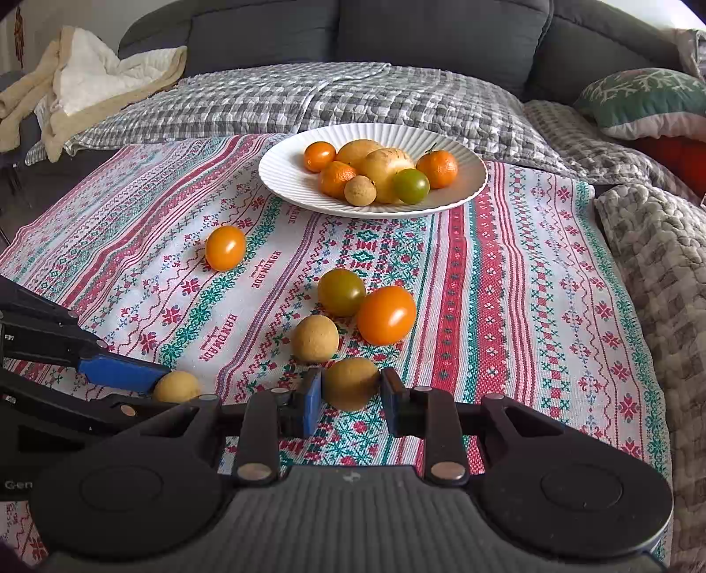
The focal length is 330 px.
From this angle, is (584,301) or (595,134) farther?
(595,134)

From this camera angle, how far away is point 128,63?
85.4 cm

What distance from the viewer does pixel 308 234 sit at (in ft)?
0.86

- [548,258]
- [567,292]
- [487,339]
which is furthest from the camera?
[548,258]

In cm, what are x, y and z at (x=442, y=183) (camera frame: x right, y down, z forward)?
(8.2, -10.3, 27.1)

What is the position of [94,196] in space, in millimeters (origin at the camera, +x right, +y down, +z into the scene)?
(-388, -156, 367)

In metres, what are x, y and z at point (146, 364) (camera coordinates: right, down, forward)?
(-0.111, 0.035, 0.152)

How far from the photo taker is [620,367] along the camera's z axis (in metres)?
0.16

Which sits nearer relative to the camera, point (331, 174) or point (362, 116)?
point (331, 174)

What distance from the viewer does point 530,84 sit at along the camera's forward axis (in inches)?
24.90

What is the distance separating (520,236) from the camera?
0.860 ft

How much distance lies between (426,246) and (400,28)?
0.81 metres

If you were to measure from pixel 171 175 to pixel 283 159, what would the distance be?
0.19 m

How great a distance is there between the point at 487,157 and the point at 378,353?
0.30 m

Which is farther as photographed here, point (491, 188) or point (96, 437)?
point (491, 188)

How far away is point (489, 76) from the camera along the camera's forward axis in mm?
649

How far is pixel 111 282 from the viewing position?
8.98 inches

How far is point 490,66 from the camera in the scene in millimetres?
630

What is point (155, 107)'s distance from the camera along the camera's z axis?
1.675ft

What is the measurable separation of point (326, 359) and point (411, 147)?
276 millimetres

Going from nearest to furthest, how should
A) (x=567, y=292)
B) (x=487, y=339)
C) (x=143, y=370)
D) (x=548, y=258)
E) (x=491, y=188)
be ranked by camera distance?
(x=143, y=370) < (x=487, y=339) < (x=567, y=292) < (x=548, y=258) < (x=491, y=188)

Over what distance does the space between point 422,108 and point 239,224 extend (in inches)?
11.57

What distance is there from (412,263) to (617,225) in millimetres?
249
